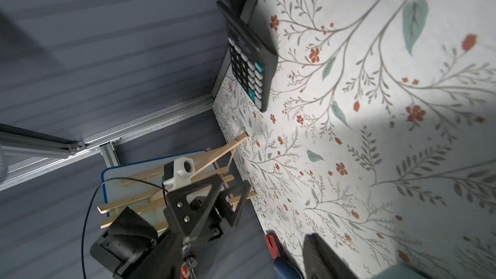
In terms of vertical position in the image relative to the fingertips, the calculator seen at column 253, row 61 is further up.
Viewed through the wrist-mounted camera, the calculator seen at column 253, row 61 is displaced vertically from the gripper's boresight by 2.0 in up.
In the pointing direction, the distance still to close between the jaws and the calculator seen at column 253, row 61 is 9.1 in.
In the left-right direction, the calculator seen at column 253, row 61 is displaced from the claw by 0.4 in right.
